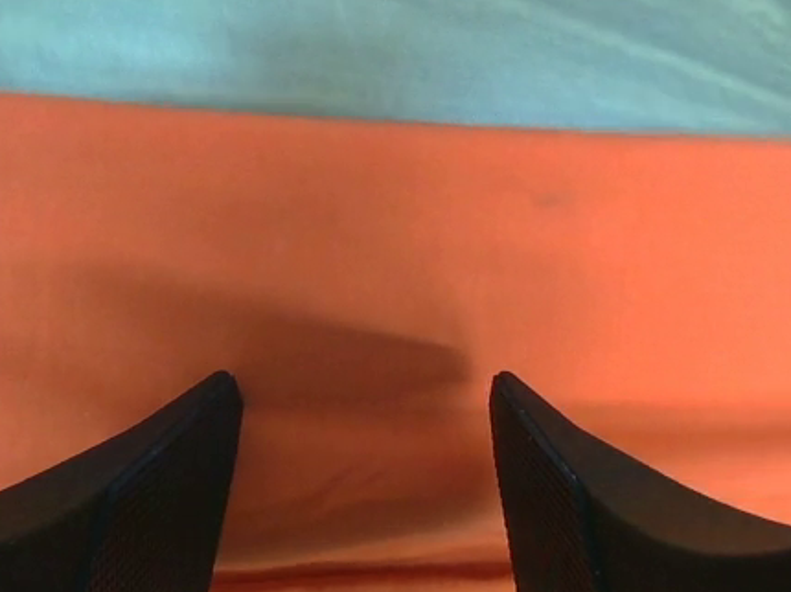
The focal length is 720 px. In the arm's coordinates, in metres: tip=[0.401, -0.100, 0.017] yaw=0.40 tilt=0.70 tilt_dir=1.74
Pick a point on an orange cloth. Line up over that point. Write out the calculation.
Orange cloth: at (26, 265)
Spot straight below the gripper: (356, 370)
Offset right in the image ≈ -0.065 m
Offset up in the image ≈ 0.025 m
Image right, in the arm's axes = (cos(yaw), sin(yaw)) = (cos(0.40), sin(0.40)) = (0.921, 0.389)
Image up, in the arm's axes = (-sin(yaw), cos(yaw)) = (-0.389, 0.921)
Move = offset right × image right + offset up × image up = -0.065 × (0.921, 0.389) + 0.025 × (-0.389, 0.921) = (-0.070, -0.002) m
Target = tip + move = (0.401, -0.100) + (-0.070, -0.002) = (0.331, -0.102) m
Length of the move = √((-0.070)² + (-0.002)²) = 0.070 m
Already lined up (within 0.02 m)? 0.070 ≥ 0.02, so no
